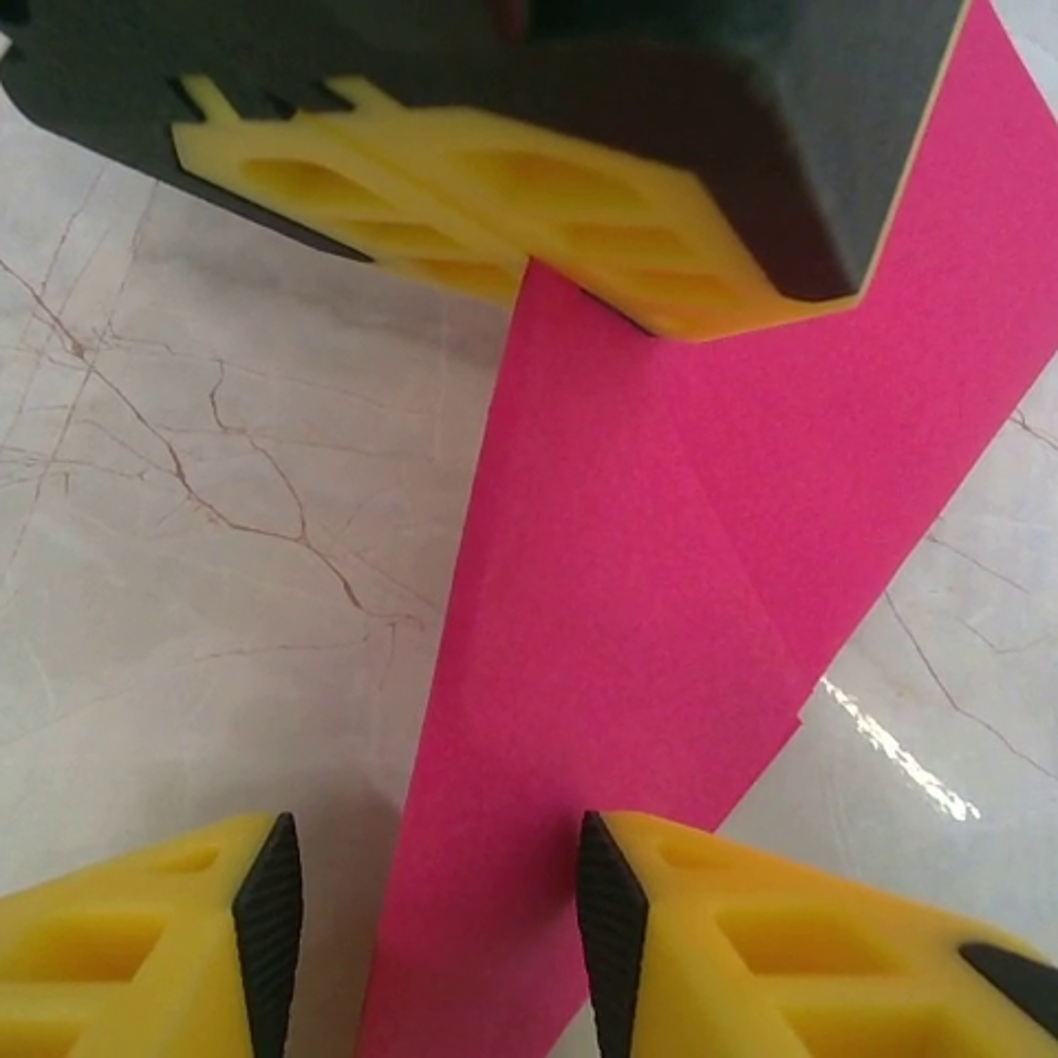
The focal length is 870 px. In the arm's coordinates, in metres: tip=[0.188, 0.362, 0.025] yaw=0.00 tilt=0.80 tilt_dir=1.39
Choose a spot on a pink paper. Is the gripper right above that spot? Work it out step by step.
Pink paper: at (693, 512)
Spot straight below the gripper: (437, 858)
Offset right in the image ≈ 0.033 m
Offset up in the image ≈ 0.040 m
Image right, in the arm's axes = (cos(yaw), sin(yaw)) = (cos(0.00), sin(0.00)) = (1.000, 0.000)
Image up, in the arm's axes = (-sin(yaw), cos(yaw)) = (0.000, 1.000)
Move = offset right * image right + offset up * image up = 0.033 * (1.000, 0.000) + 0.040 * (0.000, 1.000) = (0.033, 0.040) m
Target = tip + move = (0.188, 0.362) + (0.033, 0.040) = (0.221, 0.402) m
Length of the move = sqrt(0.033^2 + 0.040^2) = 0.052 m
Lined up (within 0.02 m)? 0.052 >= 0.02, so no
